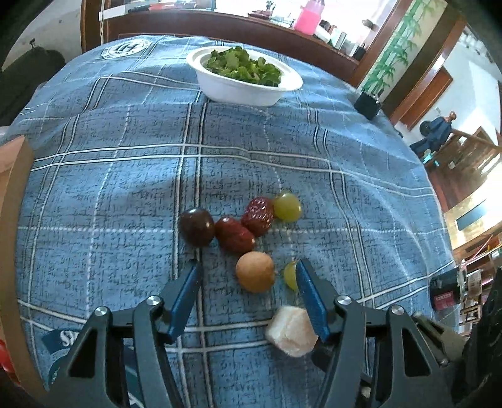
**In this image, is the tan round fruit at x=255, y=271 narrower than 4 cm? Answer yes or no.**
yes

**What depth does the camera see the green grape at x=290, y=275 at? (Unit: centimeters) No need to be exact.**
13 cm

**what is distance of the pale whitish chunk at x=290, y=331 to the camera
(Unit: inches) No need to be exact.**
4 in

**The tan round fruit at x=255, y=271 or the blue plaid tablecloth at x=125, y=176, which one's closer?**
the tan round fruit

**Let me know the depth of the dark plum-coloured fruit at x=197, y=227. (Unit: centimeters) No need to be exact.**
12 cm

